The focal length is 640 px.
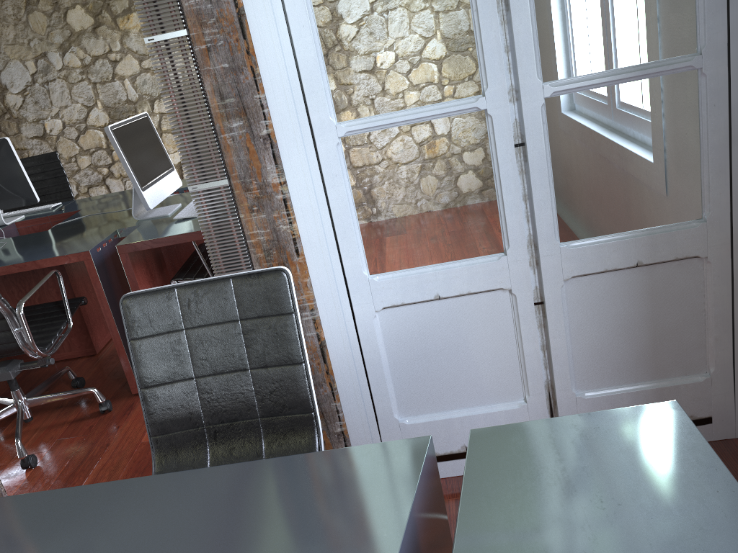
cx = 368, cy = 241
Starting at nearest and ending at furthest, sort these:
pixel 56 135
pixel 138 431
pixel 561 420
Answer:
1. pixel 561 420
2. pixel 138 431
3. pixel 56 135

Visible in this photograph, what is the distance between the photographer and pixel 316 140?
172 centimetres

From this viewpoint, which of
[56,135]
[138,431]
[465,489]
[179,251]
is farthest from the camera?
[56,135]

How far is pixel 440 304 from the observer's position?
1.88m

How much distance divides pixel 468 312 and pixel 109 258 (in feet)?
5.99

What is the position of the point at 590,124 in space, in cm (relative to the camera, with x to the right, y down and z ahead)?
(59, -31, 169)

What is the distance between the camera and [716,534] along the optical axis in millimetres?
888

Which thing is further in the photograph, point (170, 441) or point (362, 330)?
point (362, 330)

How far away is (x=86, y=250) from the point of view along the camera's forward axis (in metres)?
2.79

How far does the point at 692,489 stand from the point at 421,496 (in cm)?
43

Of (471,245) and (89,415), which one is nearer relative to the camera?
(471,245)

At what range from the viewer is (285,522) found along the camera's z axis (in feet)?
3.53

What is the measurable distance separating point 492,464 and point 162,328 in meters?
0.86

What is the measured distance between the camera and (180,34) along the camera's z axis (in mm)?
1622

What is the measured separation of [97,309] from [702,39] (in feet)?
10.6

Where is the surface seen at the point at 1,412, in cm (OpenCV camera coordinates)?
(-160, 75, 277)

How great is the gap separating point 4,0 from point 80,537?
14.7 feet

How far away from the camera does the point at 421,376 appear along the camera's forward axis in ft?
6.45

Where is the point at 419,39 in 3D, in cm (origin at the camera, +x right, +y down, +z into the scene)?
(13, -52, 164)

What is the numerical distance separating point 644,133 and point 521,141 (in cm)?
32

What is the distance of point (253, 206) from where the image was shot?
1.78m

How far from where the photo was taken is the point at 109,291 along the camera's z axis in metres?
2.89

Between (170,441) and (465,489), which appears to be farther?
(170,441)
